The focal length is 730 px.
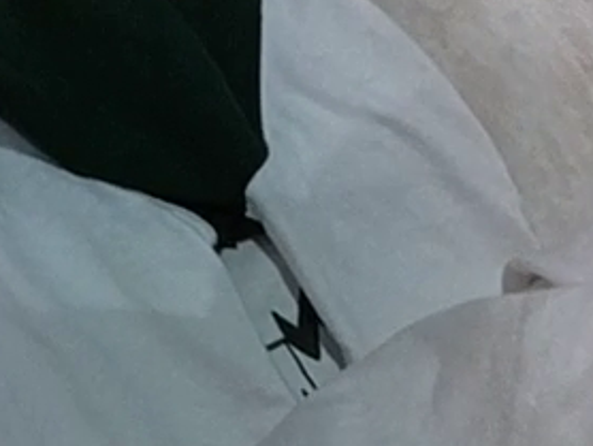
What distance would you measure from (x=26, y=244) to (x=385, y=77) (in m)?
0.161

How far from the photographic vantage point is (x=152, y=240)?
0.248 meters

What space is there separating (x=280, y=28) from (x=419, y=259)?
11.2 cm

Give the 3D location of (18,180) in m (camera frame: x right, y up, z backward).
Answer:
(-0.098, 0.017, -0.245)

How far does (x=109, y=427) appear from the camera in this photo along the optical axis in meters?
0.224

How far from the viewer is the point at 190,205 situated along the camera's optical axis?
257mm

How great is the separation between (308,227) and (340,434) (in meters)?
0.135

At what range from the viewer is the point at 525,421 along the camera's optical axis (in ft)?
0.405

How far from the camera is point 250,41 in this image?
0.295 metres

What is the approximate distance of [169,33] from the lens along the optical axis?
0.275m

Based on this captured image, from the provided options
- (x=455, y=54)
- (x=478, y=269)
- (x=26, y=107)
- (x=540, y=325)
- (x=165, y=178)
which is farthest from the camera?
(x=455, y=54)

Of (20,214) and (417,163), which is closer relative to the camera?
(20,214)

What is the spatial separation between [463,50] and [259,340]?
0.651ft

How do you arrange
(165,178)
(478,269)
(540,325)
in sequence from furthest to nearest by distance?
(478,269)
(165,178)
(540,325)

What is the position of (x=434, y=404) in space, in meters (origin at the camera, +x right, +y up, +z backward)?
(0.027, -0.034, -0.134)

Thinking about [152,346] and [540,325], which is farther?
[152,346]

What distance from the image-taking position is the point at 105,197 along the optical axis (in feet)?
0.814

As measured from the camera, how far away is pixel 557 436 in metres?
0.119

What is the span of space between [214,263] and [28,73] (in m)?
0.095

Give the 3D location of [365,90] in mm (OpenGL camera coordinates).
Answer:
(29, 55, -300)

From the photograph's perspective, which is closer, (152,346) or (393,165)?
(152,346)

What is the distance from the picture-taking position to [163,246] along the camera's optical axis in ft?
0.817

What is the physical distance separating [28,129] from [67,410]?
0.317 feet
